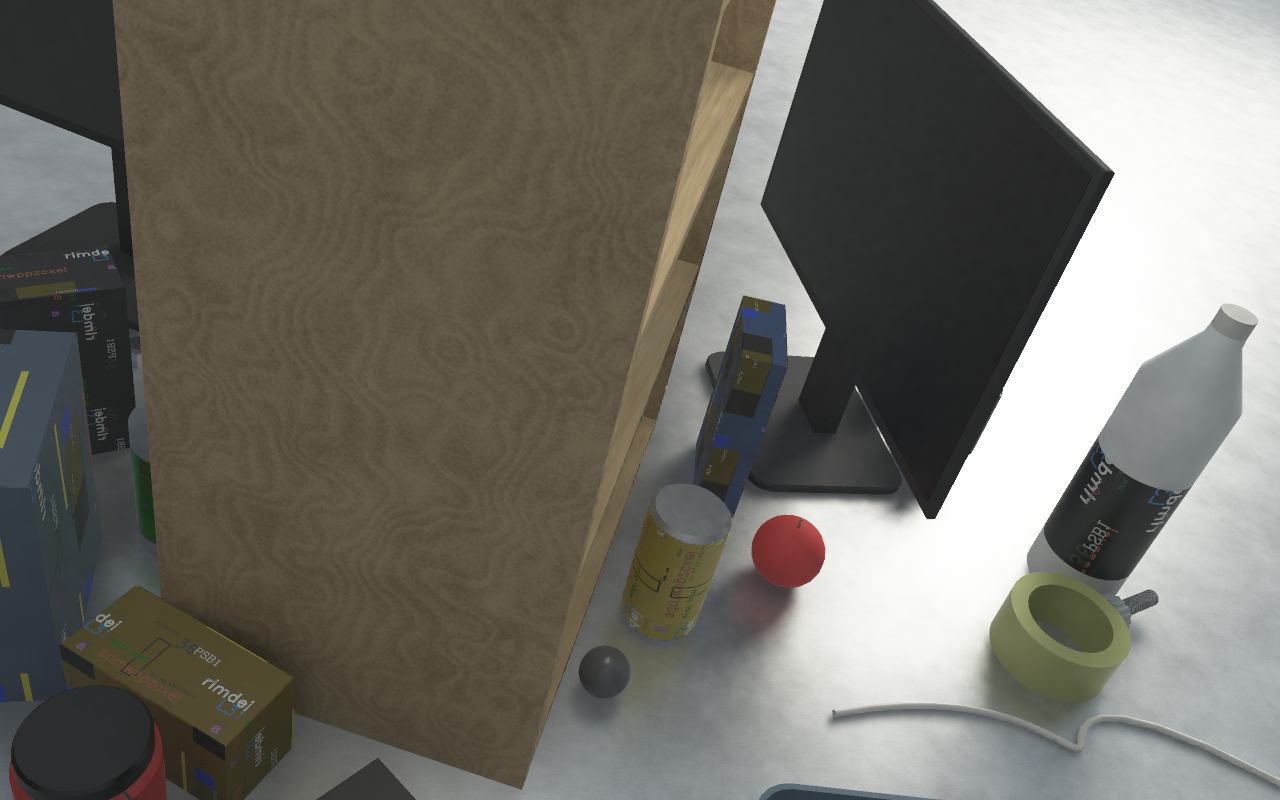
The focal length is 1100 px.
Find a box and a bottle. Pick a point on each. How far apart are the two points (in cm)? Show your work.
Box: at (189, 692), depth ≈ 69.1 cm
Bottle: at (1147, 456), depth ≈ 94.1 cm
Difference in the image plane ≈ 72.7 cm
Depth difference = 94.1 - 69.1 = 25.0 cm
Total distance = √(difference in the image plane² + depth difference²) = √(72.7² + 25.0²) = 76.9 cm
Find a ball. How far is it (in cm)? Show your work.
Location: (604, 672)
Edge pixels: (605, 645), (605, 698)
Size in the image = 698 - 645 = 53 px
True size ≈ 3.9 cm
Distance from the camera = focal length · true size / size in the image = 1100 · 3.9 / 53 = 80.9 cm
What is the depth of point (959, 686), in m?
0.936
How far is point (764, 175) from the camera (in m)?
1.649
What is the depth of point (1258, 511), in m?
1.232
